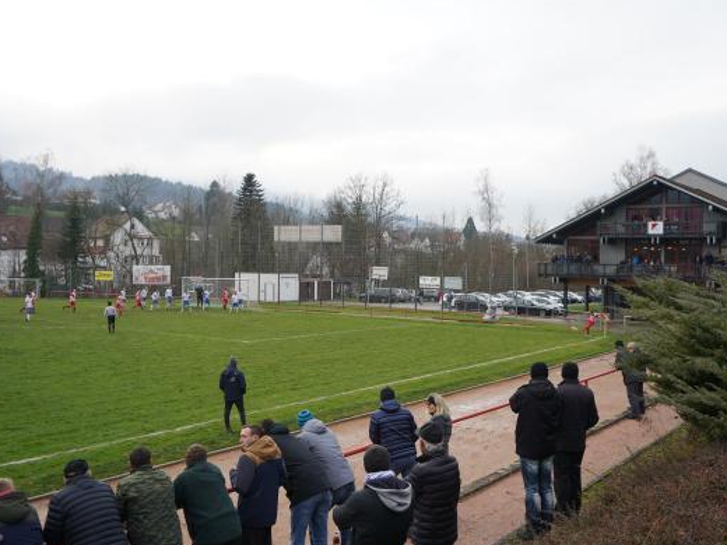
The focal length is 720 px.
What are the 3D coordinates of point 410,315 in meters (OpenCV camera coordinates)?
(3.22, 2.93, 49.55)

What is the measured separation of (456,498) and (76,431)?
421 inches

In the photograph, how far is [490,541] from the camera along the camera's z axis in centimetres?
846

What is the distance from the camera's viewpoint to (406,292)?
69.2m

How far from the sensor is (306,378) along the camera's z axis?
835 inches

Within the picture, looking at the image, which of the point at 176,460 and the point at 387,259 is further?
the point at 387,259

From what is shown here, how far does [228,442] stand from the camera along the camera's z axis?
537 inches

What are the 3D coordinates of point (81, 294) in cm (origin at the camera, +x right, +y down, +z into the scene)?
(-2612, 202, 6768)

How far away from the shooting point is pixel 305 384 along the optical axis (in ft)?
65.6

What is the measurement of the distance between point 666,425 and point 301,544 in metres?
9.53

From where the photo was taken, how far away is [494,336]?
114ft

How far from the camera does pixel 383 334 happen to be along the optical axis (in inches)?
1373

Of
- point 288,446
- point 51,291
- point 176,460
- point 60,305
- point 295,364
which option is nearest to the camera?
point 288,446

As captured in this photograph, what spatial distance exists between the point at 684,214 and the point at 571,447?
4176cm

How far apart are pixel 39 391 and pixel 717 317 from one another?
52.9 ft

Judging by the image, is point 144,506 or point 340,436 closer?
point 144,506

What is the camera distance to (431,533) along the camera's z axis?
631cm

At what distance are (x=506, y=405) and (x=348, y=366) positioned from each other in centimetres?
875

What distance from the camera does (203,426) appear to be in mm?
14933

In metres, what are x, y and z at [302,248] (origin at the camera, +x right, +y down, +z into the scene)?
(-6.66, -2.68, 79.39)

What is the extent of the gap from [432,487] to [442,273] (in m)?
55.3

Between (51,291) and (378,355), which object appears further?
(51,291)

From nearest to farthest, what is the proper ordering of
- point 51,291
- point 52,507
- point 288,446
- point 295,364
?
point 52,507 < point 288,446 < point 295,364 < point 51,291
